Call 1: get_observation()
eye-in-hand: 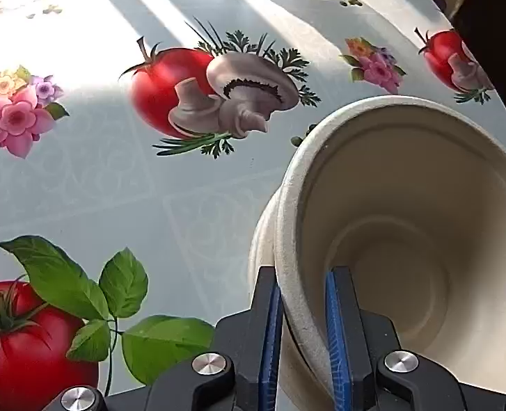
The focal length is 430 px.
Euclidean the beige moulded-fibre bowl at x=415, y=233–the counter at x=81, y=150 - 6.4 inches
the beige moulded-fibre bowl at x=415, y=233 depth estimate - 7.2 inches
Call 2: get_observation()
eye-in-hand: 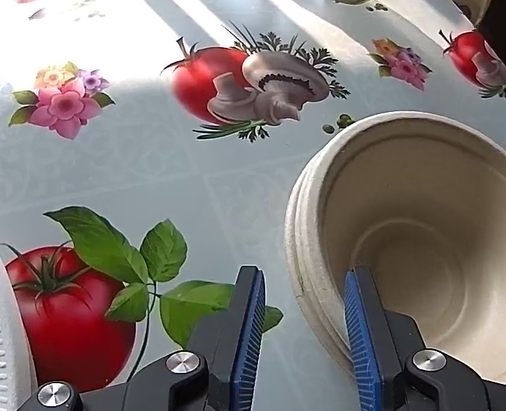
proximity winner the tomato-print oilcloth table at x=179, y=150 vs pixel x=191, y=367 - Pixel x=191, y=367
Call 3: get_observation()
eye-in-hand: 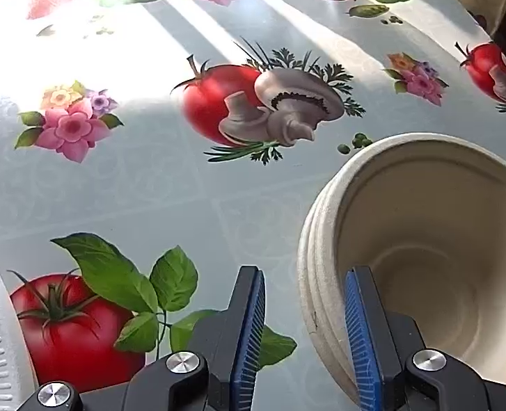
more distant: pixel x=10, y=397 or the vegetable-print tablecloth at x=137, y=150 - The vegetable-print tablecloth at x=137, y=150
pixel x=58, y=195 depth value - 7.6 inches
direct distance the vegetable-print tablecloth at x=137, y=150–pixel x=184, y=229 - 2.0 inches
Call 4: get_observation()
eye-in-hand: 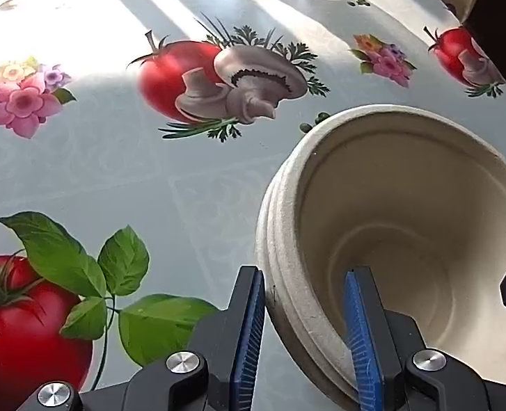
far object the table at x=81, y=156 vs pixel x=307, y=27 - Pixel x=307, y=27
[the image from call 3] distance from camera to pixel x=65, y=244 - 7.2 inches
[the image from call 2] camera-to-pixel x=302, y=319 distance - 7.5 inches
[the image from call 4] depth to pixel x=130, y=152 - 7.7 inches
